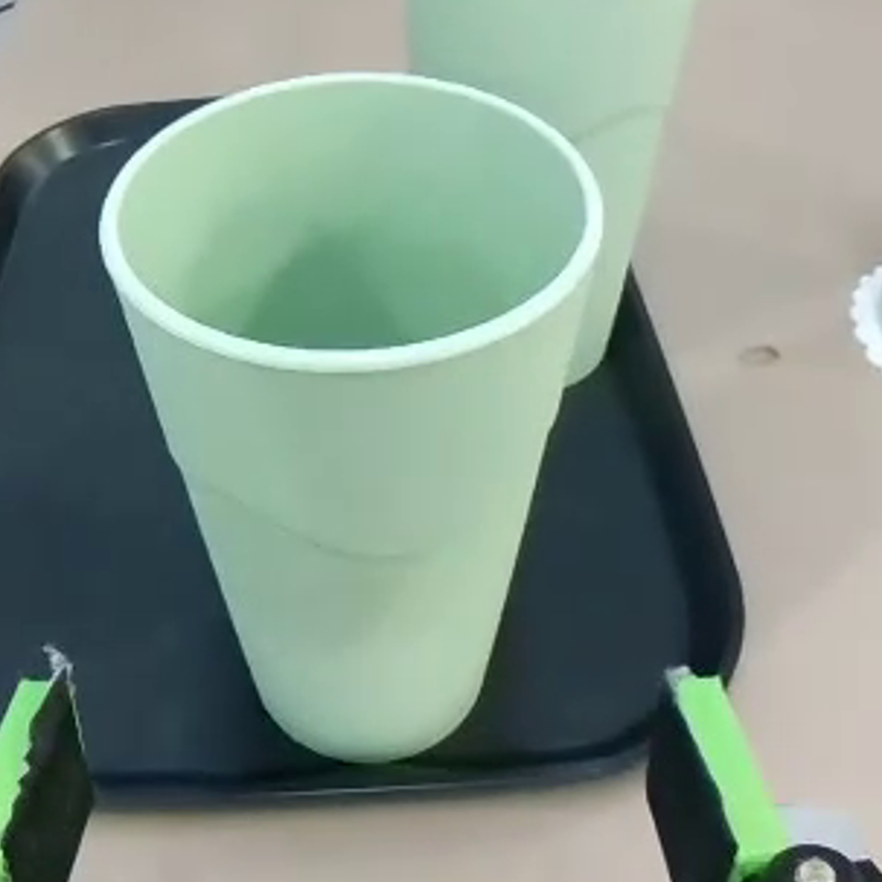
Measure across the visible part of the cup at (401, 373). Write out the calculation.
Real span ≈ 13.2 cm
Edges: (300, 79), (494, 641)
Apparent span = √((494 - 300)² + (641 - 79)²) = 595 px
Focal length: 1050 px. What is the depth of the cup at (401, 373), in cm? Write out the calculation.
Distance = focal length × real span / apparent span = 1050 × 13.2 / 595 = 23.3 cm
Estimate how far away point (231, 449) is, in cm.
17.3
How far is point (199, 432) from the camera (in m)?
0.175
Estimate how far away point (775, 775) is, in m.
0.263
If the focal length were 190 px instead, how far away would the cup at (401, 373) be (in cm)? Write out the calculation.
Distance = focal length × real span / apparent span = 190 × 13.2 / 595 = 4.2 cm
